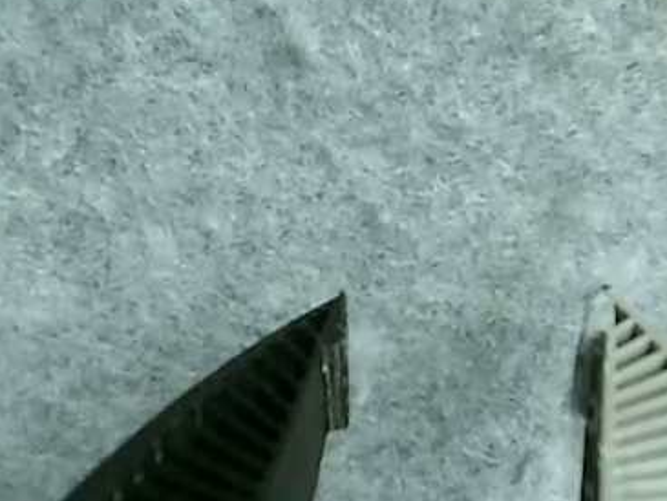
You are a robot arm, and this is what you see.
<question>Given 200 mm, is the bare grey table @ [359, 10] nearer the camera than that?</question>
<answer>yes</answer>
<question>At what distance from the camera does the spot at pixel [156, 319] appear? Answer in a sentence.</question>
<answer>The depth is 153 mm.</answer>
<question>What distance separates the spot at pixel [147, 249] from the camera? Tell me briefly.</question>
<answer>147 mm from the camera.</answer>
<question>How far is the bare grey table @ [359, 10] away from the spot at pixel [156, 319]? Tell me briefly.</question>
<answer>Around 66 mm, point to point.</answer>
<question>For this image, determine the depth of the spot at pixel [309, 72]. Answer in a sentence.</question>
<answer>It's about 133 mm away.</answer>
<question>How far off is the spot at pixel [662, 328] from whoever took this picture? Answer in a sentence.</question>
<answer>I'd say 148 mm.</answer>
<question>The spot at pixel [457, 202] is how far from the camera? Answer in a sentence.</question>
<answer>It's about 140 mm away.</answer>
